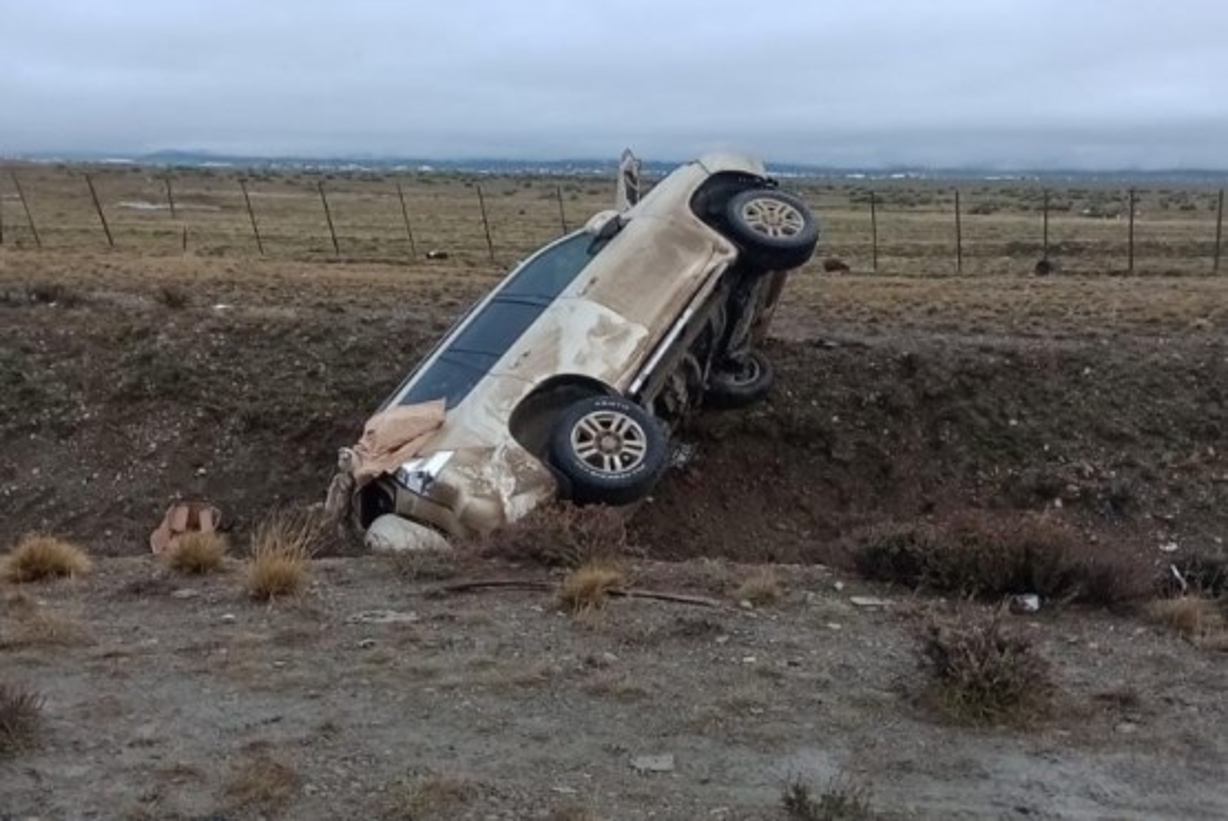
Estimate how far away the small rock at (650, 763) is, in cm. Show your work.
Edge pixels: (630, 765), (675, 761)
Real size ≈ 15.0 cm
Size in the image = √((675 − 630)² + (765 − 761)²) = 45 px
Focal length ≈ 1410 px
Distance = focal length × real size / size in the image = 1410 × 15.0 / 45 = 470.0 cm
